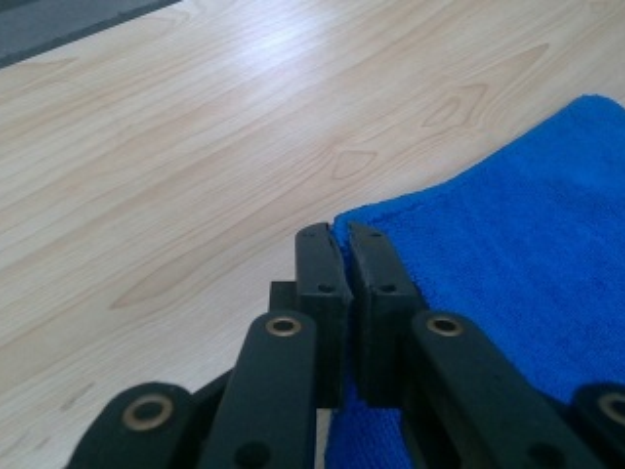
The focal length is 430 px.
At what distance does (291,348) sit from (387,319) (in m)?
0.02

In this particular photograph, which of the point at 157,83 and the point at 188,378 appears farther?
the point at 157,83

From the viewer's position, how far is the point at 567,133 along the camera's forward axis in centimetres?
25.5

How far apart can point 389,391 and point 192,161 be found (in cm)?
17.9

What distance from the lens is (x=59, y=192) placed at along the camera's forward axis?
209 millimetres

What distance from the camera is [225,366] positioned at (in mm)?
174

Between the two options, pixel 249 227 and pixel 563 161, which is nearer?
pixel 249 227

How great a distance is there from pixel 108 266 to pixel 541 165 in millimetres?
234

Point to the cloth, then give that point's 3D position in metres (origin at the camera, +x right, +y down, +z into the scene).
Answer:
(563, 255), at (0.123, 0.010, 0.213)

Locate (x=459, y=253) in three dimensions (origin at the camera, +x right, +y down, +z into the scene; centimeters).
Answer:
(7.1, 0.9, 20.8)

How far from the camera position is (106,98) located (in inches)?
9.65

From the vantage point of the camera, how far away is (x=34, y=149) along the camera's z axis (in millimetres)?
221

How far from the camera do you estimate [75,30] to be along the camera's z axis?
1149 millimetres

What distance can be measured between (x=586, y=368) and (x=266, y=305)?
0.457 feet

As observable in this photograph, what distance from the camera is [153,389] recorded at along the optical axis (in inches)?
2.43

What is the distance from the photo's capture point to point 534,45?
0.30 meters

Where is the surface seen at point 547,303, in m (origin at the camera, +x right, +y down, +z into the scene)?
(0.108, 0.032, 0.199)

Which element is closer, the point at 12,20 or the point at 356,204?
the point at 356,204
